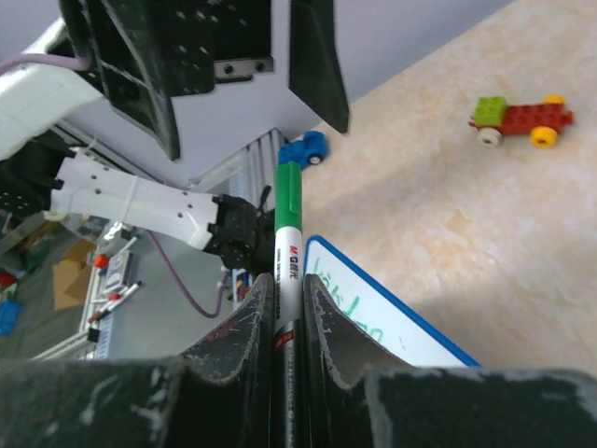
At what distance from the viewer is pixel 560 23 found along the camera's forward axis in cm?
55.6

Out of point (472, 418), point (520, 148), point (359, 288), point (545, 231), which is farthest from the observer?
point (520, 148)

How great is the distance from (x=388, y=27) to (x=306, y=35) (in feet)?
1.845

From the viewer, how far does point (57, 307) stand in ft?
7.719

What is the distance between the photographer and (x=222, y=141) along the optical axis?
851 mm

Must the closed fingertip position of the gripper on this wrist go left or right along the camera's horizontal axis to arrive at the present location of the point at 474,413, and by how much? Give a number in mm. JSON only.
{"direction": "right", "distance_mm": 16}

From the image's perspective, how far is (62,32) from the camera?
1.016 feet

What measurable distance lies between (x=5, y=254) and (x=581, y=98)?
165.05 inches

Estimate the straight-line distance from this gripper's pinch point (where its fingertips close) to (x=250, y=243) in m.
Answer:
0.423

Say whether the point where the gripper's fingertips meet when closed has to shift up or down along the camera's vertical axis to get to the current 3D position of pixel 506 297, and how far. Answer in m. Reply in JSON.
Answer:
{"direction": "down", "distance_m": 0.059}

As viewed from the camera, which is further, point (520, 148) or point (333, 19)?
point (520, 148)

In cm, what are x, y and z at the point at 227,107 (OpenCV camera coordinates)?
(-13.9, -22.7, 79.0)

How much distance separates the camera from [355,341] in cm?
8.5

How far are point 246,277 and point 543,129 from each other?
1.579 feet

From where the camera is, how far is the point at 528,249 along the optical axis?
1.462 ft

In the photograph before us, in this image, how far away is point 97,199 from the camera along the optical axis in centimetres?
48.7

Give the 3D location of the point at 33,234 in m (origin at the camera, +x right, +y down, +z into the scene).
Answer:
(-2.282, 0.092, 3.466)

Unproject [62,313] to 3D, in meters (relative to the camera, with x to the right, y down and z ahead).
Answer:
(-1.545, 0.584, 2.641)

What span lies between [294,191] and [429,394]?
5.47 inches

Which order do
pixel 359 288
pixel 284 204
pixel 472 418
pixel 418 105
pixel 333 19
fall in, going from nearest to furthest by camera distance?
pixel 472 418 < pixel 284 204 < pixel 333 19 < pixel 359 288 < pixel 418 105

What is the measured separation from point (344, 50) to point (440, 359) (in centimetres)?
58.8

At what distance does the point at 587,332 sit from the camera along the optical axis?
0.380 m

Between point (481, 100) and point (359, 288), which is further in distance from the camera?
point (481, 100)

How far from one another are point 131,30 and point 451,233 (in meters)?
0.439

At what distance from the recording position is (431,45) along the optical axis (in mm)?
727

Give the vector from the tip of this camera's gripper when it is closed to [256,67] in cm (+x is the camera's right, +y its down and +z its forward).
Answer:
(-2.4, -12.0, 10.6)

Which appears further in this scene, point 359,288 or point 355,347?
point 359,288
